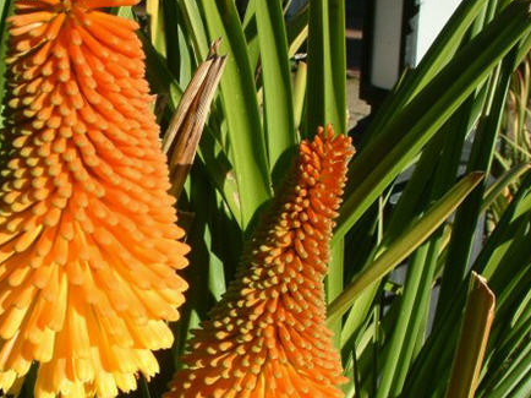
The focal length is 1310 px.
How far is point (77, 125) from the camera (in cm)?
47.8
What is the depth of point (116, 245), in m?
0.49
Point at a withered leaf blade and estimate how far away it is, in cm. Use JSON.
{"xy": [192, 118], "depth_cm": 60.4}
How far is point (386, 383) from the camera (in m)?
0.71
